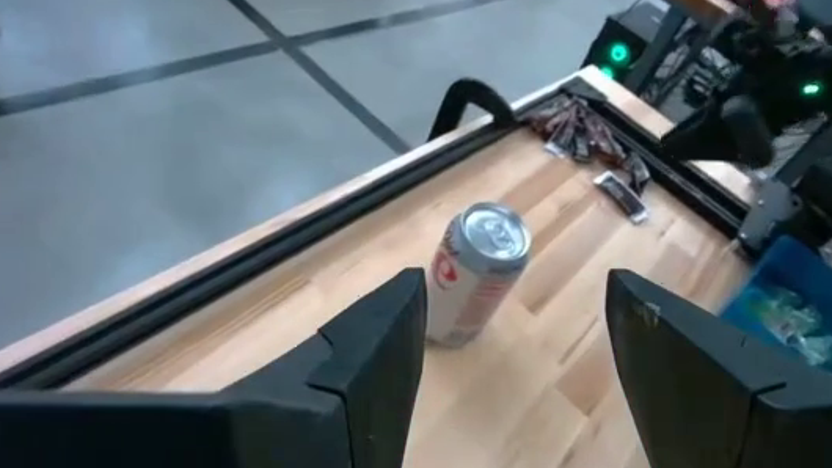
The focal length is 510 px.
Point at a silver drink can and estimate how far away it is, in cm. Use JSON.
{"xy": [479, 269], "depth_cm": 35.9}
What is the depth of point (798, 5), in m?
0.356
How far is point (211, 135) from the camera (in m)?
1.641
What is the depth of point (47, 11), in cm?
176.7
